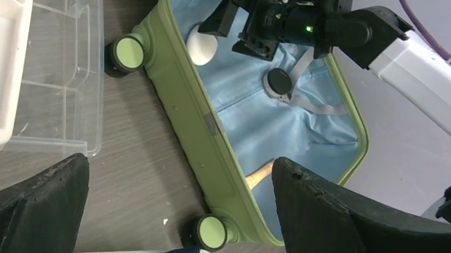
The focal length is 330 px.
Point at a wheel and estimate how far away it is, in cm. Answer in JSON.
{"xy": [123, 51], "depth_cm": 48.0}
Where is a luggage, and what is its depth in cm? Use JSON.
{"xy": [240, 128], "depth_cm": 64.1}
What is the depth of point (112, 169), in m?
0.474
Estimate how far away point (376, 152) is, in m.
0.773
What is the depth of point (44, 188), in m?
0.102
